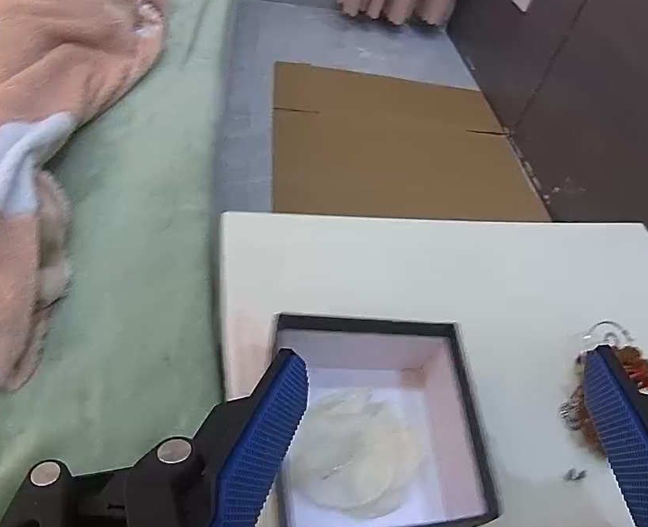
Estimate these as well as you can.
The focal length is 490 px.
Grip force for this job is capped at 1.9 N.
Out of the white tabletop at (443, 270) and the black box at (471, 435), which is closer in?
The closer one is the black box.
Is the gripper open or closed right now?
It's open.
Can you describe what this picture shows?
A gripper with blue ribbed pads reaches over a white tabletop holding an open box with a pale, translucent item inside and a small keychain-like trinket, next to a green-covered surface with a peach blanket and flattened cardboard on the floor.
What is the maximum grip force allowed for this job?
1.9 N
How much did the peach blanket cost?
Can't tell from the photo.
